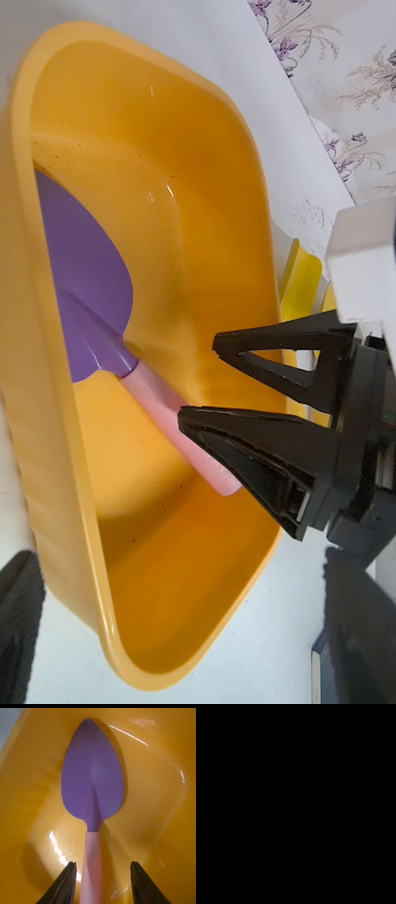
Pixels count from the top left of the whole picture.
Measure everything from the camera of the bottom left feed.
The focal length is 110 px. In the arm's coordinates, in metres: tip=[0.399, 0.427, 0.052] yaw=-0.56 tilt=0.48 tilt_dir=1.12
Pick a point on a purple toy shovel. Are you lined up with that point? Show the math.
Purple toy shovel: pixel (92, 775)
Where the gripper would land: (101, 858)
Error right in the picture ≈ -0.011 m
Error up in the picture ≈ 0.081 m
Picture right, in the arm's axes = (cos(yaw), sin(yaw)) = (cos(-0.56), sin(-0.56)) = (0.847, -0.531)
Picture up, in the arm's axes = (-sin(yaw), cos(yaw)) = (0.531, 0.847)
Move = error right × picture right + error up × picture up = -0.011 × (0.847, -0.531) + 0.081 × (0.531, 0.847) = (0.034, 0.074) m
Target = tip + move = (0.399, 0.427) + (0.034, 0.074) = (0.433, 0.501) m
Distance to move = √(0.034² + 0.074²) = 0.081 m
Lined up (within 0.02 m)? 0.081 ≥ 0.02, so no
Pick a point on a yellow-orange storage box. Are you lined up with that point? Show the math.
Yellow-orange storage box: pixel (11, 810)
Where the gripper would land: (101, 858)
Error right in the picture ≈ -0.079 m
Error up in the picture ≈ 0.047 m
Picture right, in the arm's axes = (cos(yaw), sin(yaw)) = (cos(-0.56), sin(-0.56)) = (0.847, -0.531)
Picture up, in the arm's axes = (-sin(yaw), cos(yaw)) = (0.531, 0.847)
Move = error right × picture right + error up × picture up = -0.079 × (0.847, -0.531) + 0.047 × (0.531, 0.847) = (-0.042, 0.082) m
Target = tip + move = (0.399, 0.427) + (-0.042, 0.082) = (0.357, 0.509) m
Distance to move = √((-0.042)² + 0.082²) = 0.092 m
Lined up (within 0.02 m)? 0.092 ≥ 0.02, so no
